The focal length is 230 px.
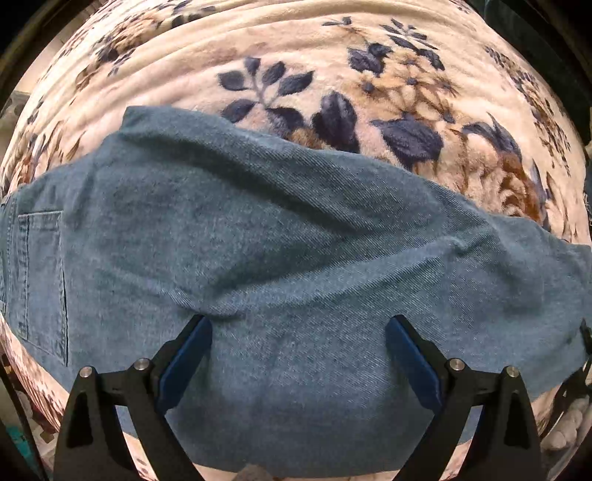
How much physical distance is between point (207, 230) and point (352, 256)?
72mm

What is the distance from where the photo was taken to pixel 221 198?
10.5 centimetres

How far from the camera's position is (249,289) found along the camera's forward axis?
0.105m

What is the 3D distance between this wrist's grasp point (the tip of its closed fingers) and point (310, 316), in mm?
28

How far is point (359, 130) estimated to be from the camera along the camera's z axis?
0.122m

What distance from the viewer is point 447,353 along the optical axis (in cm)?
9.8

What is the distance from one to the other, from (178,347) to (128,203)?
0.290ft

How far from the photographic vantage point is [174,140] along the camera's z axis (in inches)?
3.88

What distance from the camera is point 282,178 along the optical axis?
99 millimetres

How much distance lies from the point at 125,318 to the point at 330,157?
0.143 meters

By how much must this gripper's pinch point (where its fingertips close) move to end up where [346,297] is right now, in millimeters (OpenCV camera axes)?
(24, -13, -27)

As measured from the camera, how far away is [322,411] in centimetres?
9.6

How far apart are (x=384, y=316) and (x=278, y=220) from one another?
0.070 meters

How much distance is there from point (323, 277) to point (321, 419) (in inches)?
3.08

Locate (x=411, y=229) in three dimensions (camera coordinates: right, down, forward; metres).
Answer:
(0.060, -0.011, 0.107)

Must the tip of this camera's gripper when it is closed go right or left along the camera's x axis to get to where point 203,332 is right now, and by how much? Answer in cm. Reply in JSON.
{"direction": "left", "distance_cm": 4.3}

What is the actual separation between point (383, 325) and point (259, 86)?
16.5 centimetres

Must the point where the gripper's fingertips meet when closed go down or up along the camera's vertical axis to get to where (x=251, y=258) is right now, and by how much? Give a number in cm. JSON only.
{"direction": "up", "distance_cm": 3.2}

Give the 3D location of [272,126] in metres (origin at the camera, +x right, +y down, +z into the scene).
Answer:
(-0.015, -0.075, 0.121)

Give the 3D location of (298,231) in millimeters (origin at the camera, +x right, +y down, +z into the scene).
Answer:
(1, -9, 104)

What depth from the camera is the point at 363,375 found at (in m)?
0.099

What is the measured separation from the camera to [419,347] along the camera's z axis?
0.250 feet
